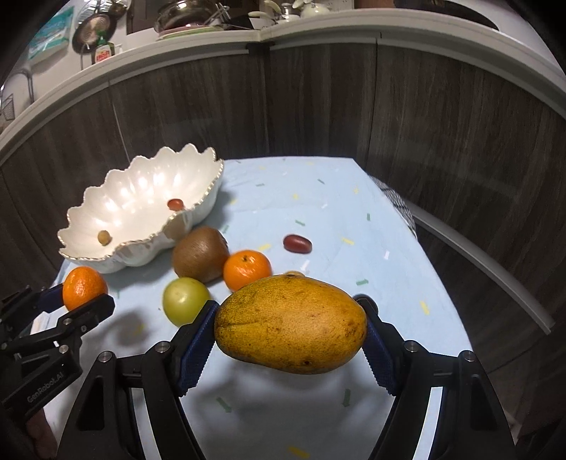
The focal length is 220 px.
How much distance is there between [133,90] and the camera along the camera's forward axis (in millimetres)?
333

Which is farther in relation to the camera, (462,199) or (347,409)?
(462,199)

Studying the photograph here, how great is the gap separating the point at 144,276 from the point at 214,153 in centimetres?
21.3

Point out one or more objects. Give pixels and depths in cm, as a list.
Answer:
- yellow mango (290, 324): 8.6 cm
- light blue cloth (318, 212): 29.9 cm

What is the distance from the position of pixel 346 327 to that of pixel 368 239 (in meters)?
0.19

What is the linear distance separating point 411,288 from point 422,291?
0.01m

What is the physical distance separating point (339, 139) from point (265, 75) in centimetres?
33.4

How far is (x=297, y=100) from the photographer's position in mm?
492

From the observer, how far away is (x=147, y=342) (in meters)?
0.17

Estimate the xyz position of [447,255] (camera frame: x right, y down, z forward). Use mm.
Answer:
(336, 23, 365)

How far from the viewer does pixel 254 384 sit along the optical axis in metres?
0.15

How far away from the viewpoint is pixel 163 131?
1.504 ft

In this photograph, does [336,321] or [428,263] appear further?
[428,263]

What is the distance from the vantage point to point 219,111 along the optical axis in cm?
52.7

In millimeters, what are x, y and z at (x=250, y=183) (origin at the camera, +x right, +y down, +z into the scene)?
(-61, -105, 364)

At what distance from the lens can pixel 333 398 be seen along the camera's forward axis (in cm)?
13.5

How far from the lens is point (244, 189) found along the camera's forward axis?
35.0 cm

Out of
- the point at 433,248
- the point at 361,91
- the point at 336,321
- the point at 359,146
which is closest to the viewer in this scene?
the point at 336,321
